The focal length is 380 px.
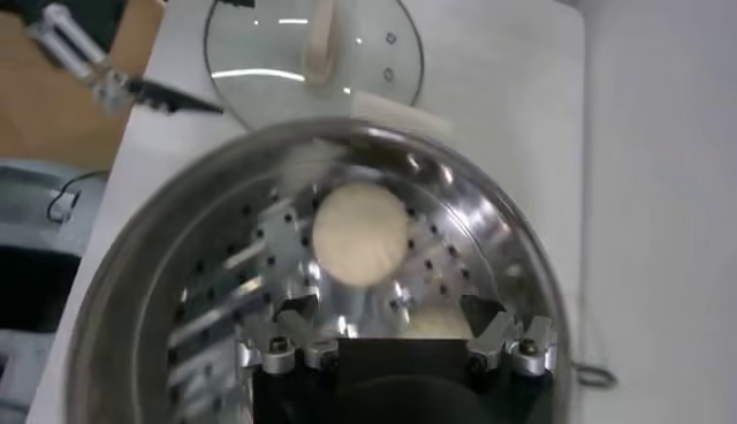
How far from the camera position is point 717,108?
38.5 centimetres

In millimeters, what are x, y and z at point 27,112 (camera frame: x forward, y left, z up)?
(1069, 988, 289)

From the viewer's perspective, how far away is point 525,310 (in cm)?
27.5

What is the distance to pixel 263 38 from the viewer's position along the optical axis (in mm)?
489

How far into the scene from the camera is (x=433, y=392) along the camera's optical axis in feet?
0.420

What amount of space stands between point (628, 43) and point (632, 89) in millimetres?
80

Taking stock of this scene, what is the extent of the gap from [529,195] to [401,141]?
0.325 metres

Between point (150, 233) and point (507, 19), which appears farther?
point (507, 19)

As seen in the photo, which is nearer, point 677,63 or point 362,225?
point 362,225

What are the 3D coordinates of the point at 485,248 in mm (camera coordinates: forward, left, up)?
(291, -87, -27)

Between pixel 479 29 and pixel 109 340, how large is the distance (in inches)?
22.92

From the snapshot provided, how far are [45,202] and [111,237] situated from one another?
0.658 meters

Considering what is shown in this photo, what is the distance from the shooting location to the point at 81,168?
899mm

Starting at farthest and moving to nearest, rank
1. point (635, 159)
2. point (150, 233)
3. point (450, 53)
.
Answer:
1. point (450, 53)
2. point (635, 159)
3. point (150, 233)

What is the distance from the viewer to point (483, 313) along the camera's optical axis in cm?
18.8

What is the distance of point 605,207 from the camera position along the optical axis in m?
0.503

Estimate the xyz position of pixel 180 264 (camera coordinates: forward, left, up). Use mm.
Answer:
(262, 134, -35)

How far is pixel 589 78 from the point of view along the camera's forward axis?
588mm

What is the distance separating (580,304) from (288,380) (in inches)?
19.09

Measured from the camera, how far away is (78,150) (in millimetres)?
1078

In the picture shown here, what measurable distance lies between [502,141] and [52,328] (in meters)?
0.964

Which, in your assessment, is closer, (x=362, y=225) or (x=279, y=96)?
(x=362, y=225)

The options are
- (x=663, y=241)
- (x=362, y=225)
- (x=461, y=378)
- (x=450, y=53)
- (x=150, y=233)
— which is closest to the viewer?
(x=461, y=378)
